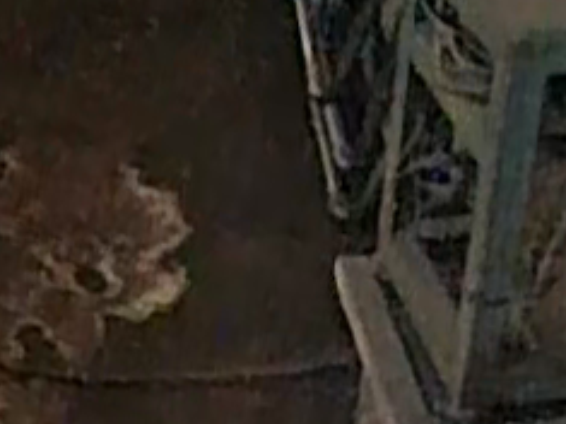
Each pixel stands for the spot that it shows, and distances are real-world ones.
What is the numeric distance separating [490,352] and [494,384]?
0.136 feet

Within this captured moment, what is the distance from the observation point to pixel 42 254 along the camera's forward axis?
2234 millimetres

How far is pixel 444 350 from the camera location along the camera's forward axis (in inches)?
69.11

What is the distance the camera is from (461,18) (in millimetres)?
1570

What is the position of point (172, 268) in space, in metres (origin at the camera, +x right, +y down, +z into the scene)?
(-0.164, 0.084, 2.281)

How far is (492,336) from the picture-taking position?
5.704 ft

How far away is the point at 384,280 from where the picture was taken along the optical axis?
1781mm

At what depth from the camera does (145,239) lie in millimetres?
2357

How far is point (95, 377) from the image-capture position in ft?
6.901

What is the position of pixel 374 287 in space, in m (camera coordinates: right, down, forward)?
(0.105, 0.088, 1.787)

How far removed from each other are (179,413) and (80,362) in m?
0.185

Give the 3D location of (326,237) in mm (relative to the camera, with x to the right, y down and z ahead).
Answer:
(68, 40, 2454)

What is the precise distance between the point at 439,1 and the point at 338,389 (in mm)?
627

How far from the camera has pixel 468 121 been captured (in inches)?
63.55

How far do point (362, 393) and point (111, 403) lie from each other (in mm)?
385

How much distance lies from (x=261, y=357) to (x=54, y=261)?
0.349 meters

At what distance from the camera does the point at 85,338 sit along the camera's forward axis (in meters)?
2.144
